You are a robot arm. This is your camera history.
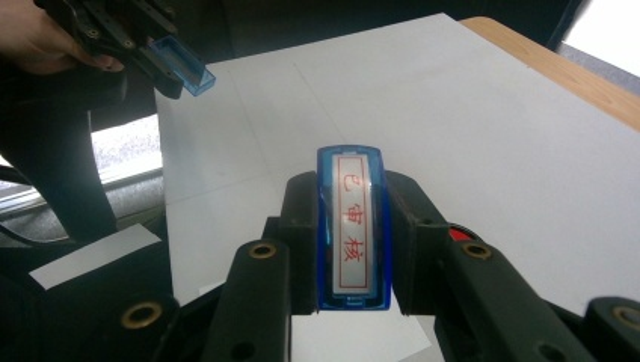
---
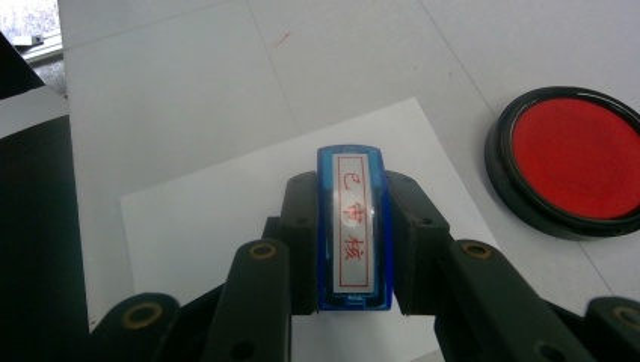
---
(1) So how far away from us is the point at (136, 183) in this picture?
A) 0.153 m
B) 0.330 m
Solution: A) 0.153 m
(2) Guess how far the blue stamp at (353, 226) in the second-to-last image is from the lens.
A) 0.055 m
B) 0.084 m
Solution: B) 0.084 m
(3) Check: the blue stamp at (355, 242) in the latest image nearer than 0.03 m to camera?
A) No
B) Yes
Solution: A) No
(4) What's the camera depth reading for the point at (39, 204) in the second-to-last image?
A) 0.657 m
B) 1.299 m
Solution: B) 1.299 m
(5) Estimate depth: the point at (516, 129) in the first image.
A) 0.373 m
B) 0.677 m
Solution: A) 0.373 m
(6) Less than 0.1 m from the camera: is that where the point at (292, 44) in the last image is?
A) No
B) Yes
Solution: A) No
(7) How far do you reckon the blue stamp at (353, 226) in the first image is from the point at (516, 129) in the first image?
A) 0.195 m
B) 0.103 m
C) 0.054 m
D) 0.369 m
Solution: D) 0.369 m
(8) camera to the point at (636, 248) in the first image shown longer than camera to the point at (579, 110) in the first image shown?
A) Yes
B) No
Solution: B) No
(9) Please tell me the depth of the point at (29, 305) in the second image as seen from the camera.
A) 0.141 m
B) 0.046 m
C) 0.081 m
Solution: A) 0.141 m
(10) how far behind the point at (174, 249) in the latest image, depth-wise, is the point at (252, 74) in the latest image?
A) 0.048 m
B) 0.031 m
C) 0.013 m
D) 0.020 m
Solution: B) 0.031 m
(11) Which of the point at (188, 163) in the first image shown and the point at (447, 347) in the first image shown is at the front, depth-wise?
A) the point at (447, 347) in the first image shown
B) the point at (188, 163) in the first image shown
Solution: A) the point at (447, 347) in the first image shown
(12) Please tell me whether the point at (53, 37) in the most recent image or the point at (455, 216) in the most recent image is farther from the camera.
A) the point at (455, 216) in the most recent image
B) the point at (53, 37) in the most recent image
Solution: B) the point at (53, 37) in the most recent image
